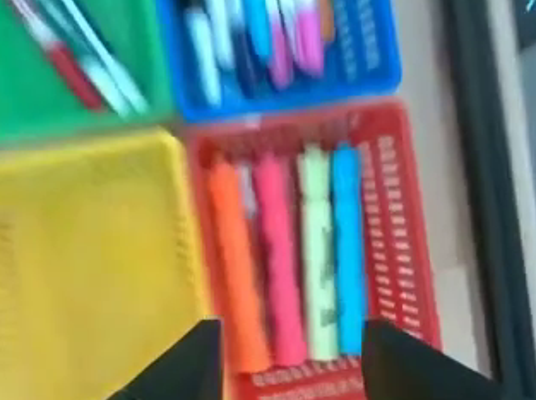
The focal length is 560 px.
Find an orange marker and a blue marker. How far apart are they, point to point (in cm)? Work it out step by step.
Orange marker: pixel (247, 344), depth ≈ 30.6 cm
Blue marker: pixel (346, 159), depth ≈ 31.0 cm
Difference across the image ≈ 11.6 cm
Depth difference = 31.0 - 30.6 = 0.4 cm
Distance = √(difference across the image² + depth difference²) = √(11.6² + 0.4²) = 11.6 cm
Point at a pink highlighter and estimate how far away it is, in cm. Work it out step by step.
Location: (290, 341)
Edge pixels: (268, 156), (292, 365)
Span in pixels = √((292 - 268)² + (365 - 156)²) = 210 px
Real span ≈ 11.7 cm
Depth = focal length × real span / span in pixels = 560 × 11.7 / 210 = 31.2 cm
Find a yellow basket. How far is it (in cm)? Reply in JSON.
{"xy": [69, 224], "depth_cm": 30.9}
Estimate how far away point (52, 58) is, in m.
0.297
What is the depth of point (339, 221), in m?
0.314
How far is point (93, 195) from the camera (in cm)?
31.0
